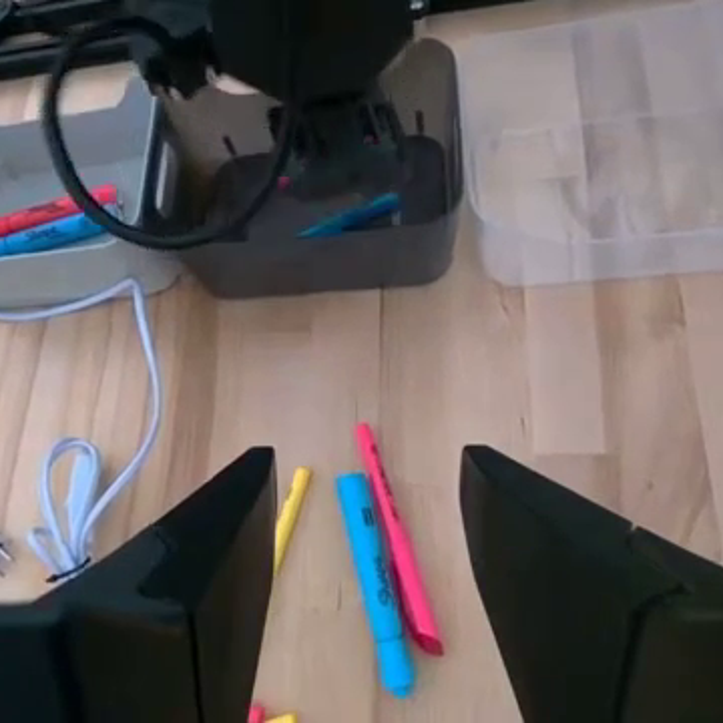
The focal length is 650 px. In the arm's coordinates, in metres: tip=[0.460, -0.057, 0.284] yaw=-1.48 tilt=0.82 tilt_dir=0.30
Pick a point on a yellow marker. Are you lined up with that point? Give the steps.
Yellow marker: at (292, 517)
Going straight down, the gripper lands at: (445, 619)
Gap right in the image ≈ -0.087 m
Gap up in the image ≈ 0.059 m
Image right, in the arm's axes = (cos(yaw), sin(yaw)) = (cos(-1.48), sin(-1.48)) = (0.091, -0.996)
Image up, in the arm's axes = (-sin(yaw), cos(yaw)) = (0.996, 0.091)
Move = gap right · image right + gap up · image up = -0.087 · (0.091, -0.996) + 0.059 · (0.996, 0.091) = (0.051, 0.092) m
New position = tip + move = (0.460, -0.057) + (0.051, 0.092) = (0.511, 0.035) m
Distance to move = √(0.051² + 0.092²) = 0.105 m
Lined up (within 0.02 m)? 0.105 ≥ 0.02, so no
